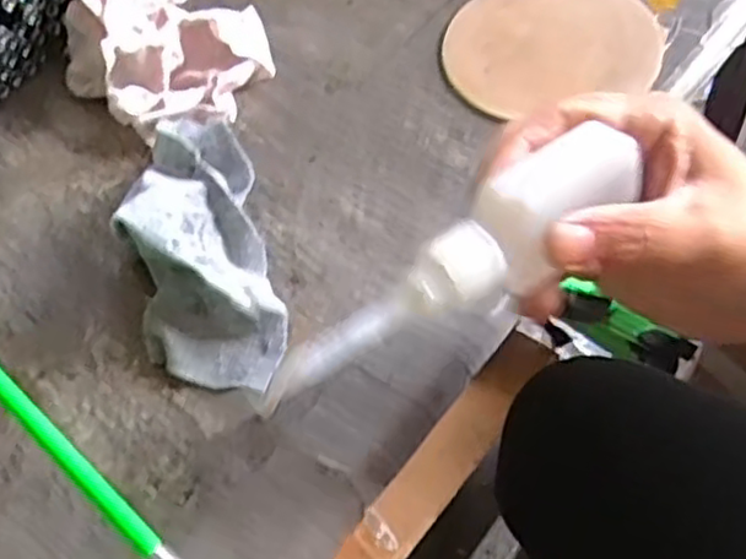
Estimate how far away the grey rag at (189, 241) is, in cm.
34.6
